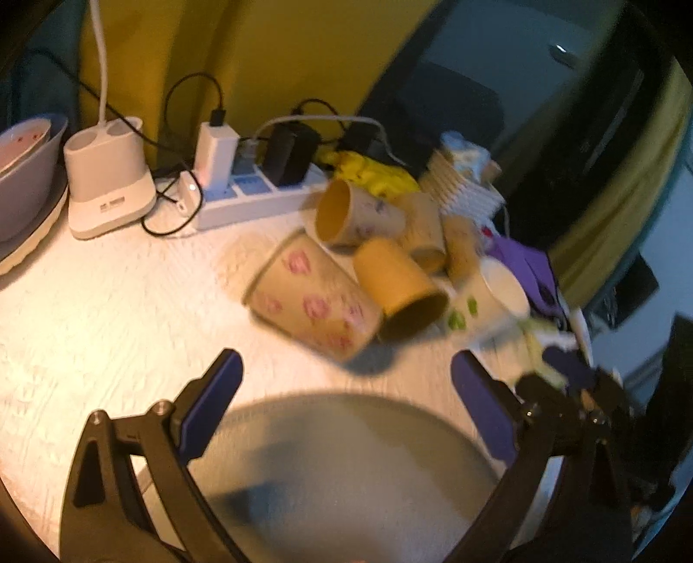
Where along the depth axis is the plain brown cup near (401, 290), counting from the camera? Roughly is fine. Write numbers in words. Twenty centimetres
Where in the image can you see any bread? Not in this picture
Where in the image can you see the white paper cup? (490, 297)
Camera distance of the pink-patterned cup near (314, 301)? Roughly is fine. Write numbers in words. Sixteen centimetres
